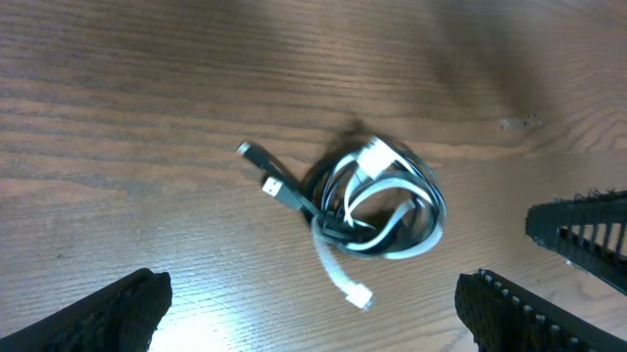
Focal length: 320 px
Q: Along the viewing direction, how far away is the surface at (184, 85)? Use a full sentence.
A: Measured from the camera, the surface at (184, 85) is 9.0 inches away.
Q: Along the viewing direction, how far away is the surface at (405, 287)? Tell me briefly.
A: The scene depth at the surface at (405, 287) is 12.2 inches.
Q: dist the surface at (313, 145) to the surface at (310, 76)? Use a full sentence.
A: Measured point to point, the surface at (313, 145) and the surface at (310, 76) are 2.3 inches apart.
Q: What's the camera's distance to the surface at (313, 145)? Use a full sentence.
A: The distance from the camera to the surface at (313, 145) is 10.7 inches.
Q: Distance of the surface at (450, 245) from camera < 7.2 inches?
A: No.
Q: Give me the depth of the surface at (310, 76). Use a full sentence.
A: From the lens, the surface at (310, 76) is about 10.7 inches away.
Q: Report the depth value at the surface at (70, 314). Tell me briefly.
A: The surface at (70, 314) is at a depth of 2.6 inches.
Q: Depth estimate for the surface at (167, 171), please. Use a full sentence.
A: The range from the camera to the surface at (167, 171) is 8.8 inches.
